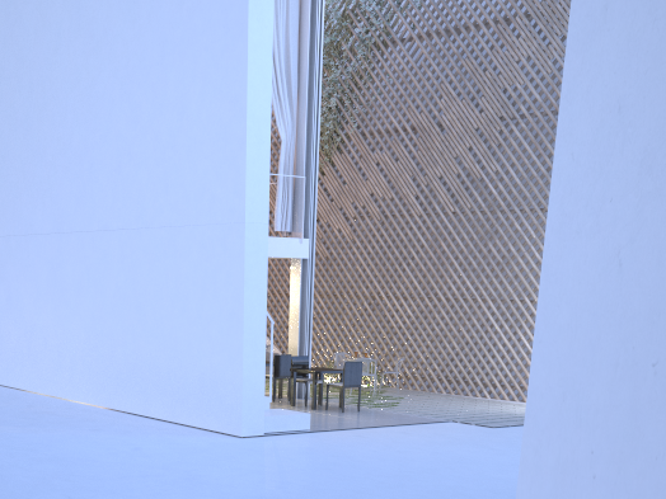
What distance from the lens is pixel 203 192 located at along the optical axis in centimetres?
788

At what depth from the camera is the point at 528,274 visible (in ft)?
34.8

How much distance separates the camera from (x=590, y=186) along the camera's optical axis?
2.87 meters

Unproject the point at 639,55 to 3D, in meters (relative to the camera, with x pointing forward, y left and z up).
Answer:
(2.81, -0.69, 0.39)

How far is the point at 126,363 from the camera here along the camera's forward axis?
8.73 m

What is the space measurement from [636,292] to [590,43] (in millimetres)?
590

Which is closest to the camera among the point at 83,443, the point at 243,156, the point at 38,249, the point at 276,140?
the point at 83,443

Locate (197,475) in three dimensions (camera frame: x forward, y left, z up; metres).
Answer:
(5.88, 0.74, -1.17)

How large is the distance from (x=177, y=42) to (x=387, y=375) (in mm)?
4695

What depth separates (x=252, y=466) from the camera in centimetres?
624

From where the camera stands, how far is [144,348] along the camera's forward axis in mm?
8510

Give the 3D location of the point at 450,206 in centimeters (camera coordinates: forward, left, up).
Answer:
(1130, -113, 36)

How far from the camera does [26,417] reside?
27.2 ft

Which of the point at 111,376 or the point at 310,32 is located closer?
the point at 111,376

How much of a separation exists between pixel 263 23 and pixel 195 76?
26.1 inches

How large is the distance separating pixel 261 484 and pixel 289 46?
5321mm

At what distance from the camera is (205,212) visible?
25.8ft

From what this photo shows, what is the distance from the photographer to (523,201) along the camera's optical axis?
10.7m

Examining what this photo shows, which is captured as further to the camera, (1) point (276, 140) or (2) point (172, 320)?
(1) point (276, 140)

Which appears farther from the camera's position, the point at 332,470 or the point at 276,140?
the point at 276,140

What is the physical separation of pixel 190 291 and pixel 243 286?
0.67m

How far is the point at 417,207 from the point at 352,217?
896 mm

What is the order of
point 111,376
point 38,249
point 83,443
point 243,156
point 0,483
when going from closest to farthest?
point 0,483
point 83,443
point 243,156
point 111,376
point 38,249
